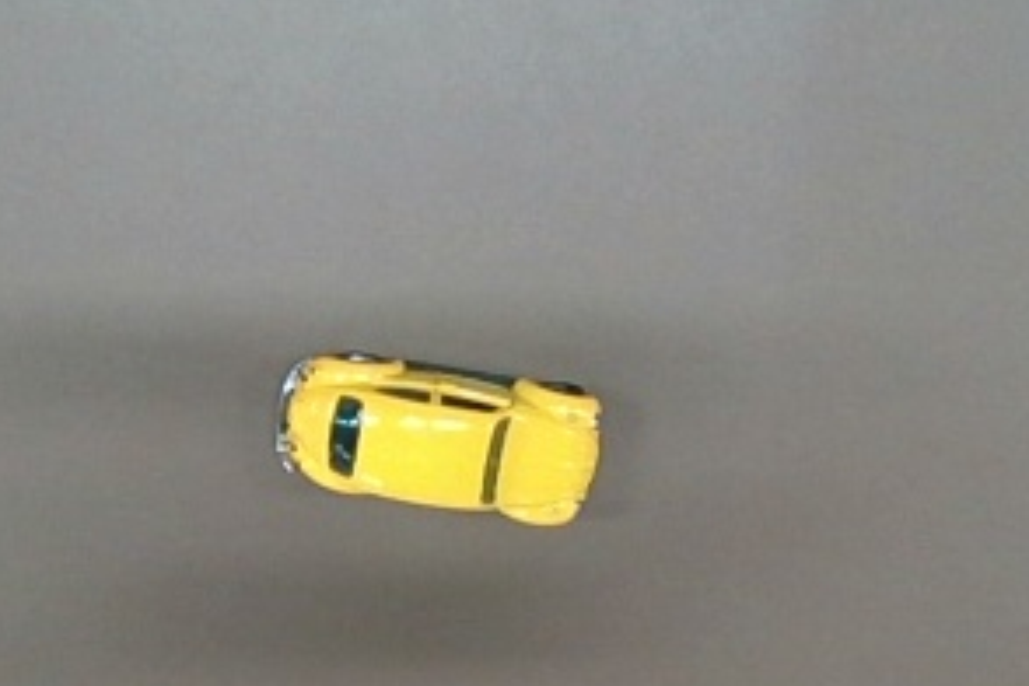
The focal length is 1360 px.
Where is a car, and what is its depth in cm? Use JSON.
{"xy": [435, 442], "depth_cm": 44.2}
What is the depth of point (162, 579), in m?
0.485
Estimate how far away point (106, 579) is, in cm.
48.4
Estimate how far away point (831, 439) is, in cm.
48.0
